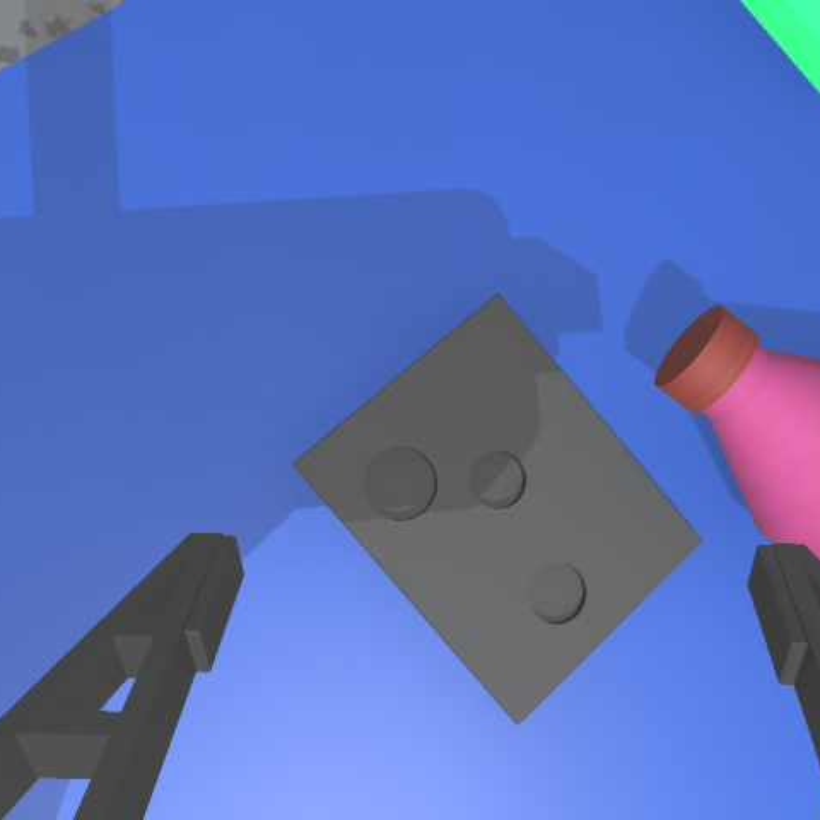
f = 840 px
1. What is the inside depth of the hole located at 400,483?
0.005 m
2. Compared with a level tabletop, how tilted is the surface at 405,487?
0°
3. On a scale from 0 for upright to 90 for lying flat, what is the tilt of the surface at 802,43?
0°
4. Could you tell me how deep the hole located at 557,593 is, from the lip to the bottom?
0.004 m
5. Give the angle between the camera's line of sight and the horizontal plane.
81°
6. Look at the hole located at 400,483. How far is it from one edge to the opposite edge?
0.022 m
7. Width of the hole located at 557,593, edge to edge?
0.018 m
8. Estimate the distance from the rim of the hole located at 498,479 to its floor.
0.005 m
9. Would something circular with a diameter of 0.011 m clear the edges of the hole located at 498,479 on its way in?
yes
